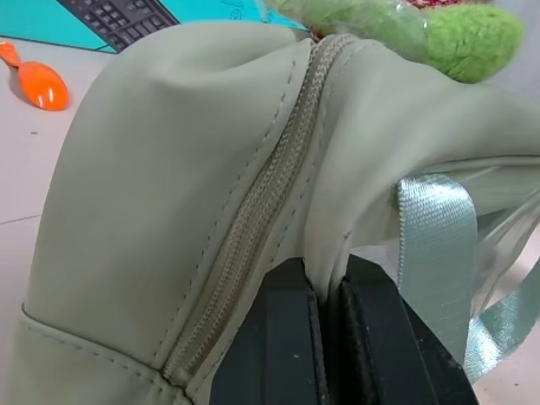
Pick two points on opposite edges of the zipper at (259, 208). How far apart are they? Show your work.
Actual size ~ 9.3 cm
Edges: (178, 384), (340, 35)
Size in pixels = sqrt((340 - 178)**2 + (384 - 35)**2) = 385 px
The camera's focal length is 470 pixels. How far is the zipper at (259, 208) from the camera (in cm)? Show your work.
Distance = focal length * actual size / size in pixels = 470 * 9.3 / 385 = 11.4 cm
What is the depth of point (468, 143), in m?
0.11
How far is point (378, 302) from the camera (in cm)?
7.5
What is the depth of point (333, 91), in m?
0.10
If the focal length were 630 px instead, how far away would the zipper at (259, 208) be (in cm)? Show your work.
Distance = focal length * actual size / size in pixels = 630 * 9.3 / 385 = 15.2 cm
